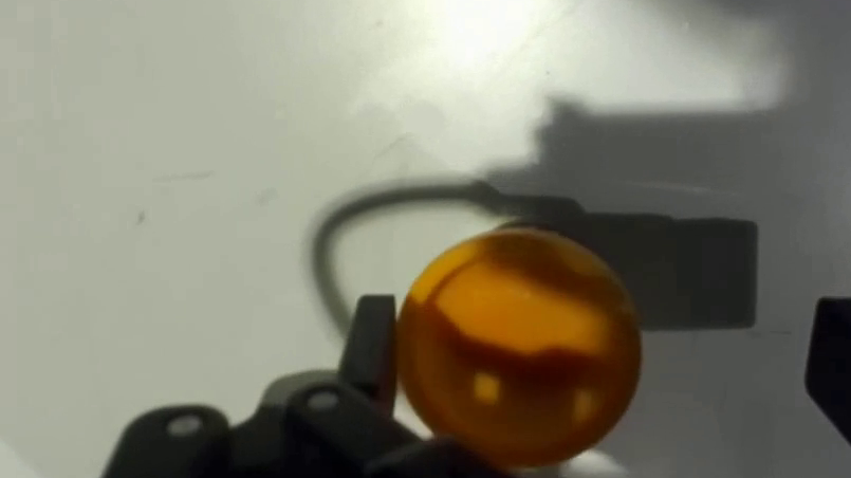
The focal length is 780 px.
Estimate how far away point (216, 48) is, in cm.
21.4
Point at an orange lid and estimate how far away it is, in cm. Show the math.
Location: (515, 327)
Edges: (410, 288), (628, 401)
Apparent size = sqrt((628 - 410)**2 + (401 - 288)**2) = 246 px
True size ~ 5.4 cm
Distance = focal length * true size / apparent size = 780 * 5.4 / 246 = 17.1 cm
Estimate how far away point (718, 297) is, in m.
0.207
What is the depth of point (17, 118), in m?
0.229
